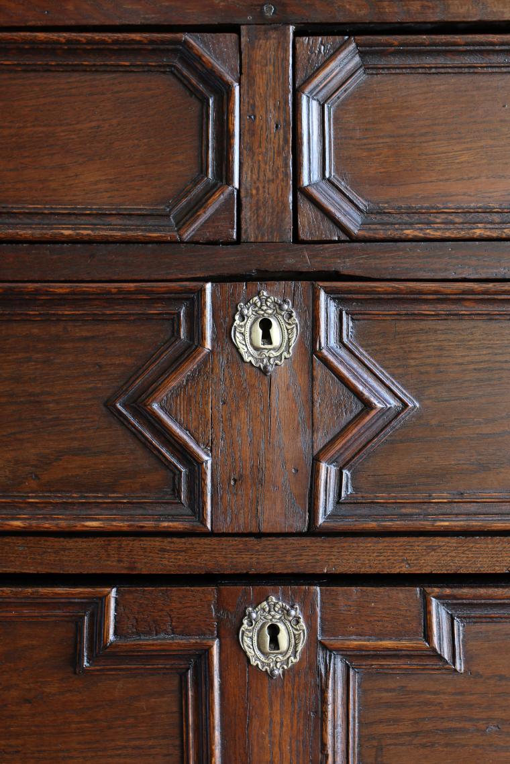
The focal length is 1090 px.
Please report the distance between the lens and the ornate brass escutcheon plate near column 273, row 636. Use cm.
Estimated at 89 centimeters.

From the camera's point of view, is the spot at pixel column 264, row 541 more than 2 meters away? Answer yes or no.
no

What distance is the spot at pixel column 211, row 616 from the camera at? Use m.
I'd estimate 0.88 meters.

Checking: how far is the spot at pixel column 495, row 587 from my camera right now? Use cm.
It's roughly 88 centimeters from the lens.

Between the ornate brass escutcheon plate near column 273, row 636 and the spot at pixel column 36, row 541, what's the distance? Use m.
That's roughly 0.21 meters.

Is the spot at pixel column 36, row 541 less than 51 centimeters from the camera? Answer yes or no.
no

